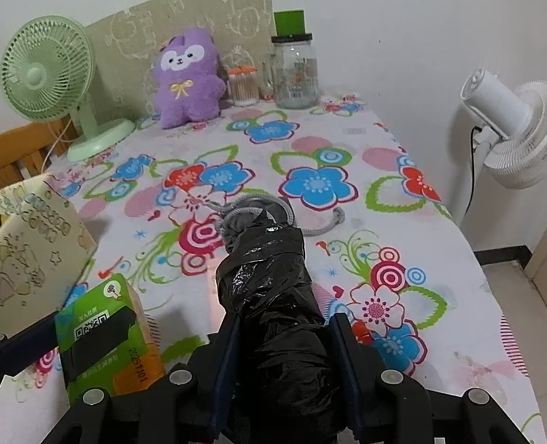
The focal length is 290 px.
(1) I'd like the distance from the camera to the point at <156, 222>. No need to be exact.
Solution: 289 mm
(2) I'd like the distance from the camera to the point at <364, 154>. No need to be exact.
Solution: 348 mm
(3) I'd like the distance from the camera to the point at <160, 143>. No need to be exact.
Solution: 471 mm
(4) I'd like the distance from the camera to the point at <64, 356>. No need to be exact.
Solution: 108 mm
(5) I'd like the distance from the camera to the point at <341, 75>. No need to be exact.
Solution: 598 mm
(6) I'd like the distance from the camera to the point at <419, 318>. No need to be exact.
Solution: 171 mm
